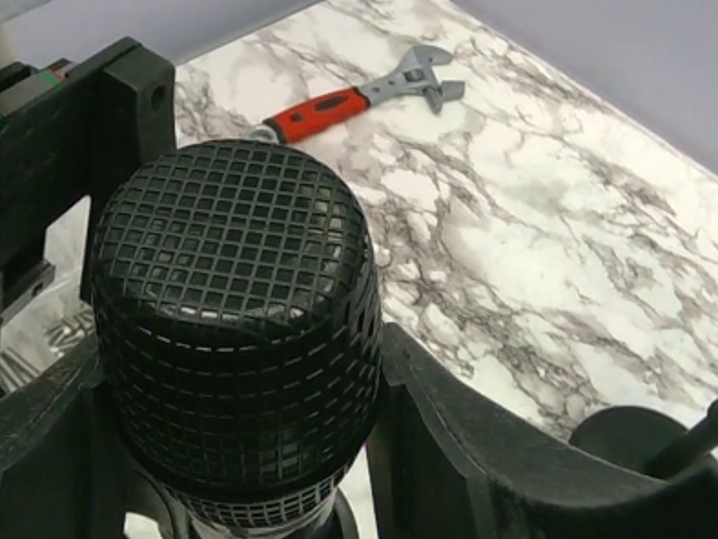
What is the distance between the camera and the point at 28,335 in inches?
20.39

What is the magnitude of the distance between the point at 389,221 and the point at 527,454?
0.561 meters

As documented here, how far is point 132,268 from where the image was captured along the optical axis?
8.8cm

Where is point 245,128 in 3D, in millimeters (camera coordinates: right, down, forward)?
(-111, -136, 681)

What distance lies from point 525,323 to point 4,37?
495 millimetres

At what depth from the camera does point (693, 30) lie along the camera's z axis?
2.238 ft

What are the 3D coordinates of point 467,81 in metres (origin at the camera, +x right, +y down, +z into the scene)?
(0.113, -0.200, 0.766)

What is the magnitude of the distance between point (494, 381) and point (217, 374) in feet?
1.622

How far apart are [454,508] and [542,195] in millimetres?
640

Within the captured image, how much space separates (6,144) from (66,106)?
0.94 inches

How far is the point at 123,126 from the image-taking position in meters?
0.195

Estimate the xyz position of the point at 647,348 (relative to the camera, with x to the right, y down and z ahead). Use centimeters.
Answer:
(23.0, 6.3, 60.1)

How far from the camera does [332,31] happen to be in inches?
30.87

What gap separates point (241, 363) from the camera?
0.287 ft

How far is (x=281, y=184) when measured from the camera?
0.098m

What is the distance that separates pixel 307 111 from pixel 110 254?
0.611 meters

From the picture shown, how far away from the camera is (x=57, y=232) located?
576mm

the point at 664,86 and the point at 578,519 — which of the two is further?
the point at 664,86

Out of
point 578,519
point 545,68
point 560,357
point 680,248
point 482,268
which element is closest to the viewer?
point 578,519

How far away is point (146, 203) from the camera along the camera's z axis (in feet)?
0.309

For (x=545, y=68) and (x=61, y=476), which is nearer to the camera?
(x=61, y=476)

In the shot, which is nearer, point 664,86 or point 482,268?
point 482,268

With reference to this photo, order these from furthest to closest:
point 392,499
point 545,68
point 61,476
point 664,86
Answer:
point 545,68
point 664,86
point 392,499
point 61,476
